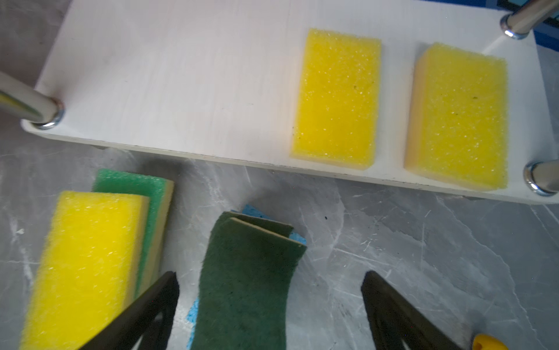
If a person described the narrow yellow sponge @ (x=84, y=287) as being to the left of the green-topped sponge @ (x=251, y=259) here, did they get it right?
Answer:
Yes.
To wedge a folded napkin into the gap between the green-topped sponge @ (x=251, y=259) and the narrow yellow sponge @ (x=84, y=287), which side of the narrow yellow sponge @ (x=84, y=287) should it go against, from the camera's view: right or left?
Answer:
Right.
